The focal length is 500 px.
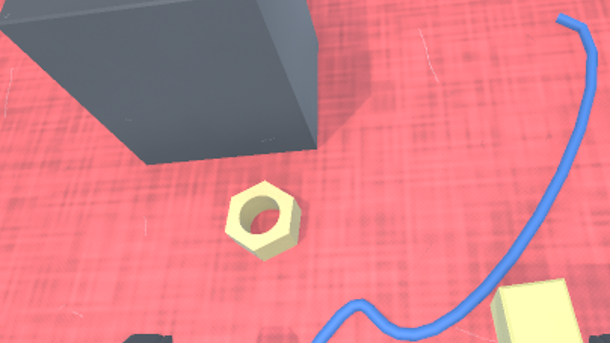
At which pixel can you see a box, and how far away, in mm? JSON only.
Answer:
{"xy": [172, 30], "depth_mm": 159}

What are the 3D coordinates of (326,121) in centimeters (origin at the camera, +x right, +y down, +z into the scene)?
(1.0, -2.2, 22.6)

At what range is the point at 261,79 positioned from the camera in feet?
0.584

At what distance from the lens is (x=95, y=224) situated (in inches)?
8.98

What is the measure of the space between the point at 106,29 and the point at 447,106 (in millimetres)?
135

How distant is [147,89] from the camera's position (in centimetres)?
18.6

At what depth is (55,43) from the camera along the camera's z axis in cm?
16.6

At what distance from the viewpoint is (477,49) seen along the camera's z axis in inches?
8.89

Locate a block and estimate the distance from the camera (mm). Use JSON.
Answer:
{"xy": [535, 322], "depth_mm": 141}

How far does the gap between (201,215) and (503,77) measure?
0.478 feet

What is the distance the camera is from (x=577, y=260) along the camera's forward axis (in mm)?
172

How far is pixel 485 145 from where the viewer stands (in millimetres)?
202

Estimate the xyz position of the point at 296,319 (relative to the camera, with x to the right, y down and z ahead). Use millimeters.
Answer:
(-3, 56, 187)

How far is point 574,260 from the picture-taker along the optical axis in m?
0.173

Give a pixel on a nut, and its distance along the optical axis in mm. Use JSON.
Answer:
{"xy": [257, 204], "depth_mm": 206}
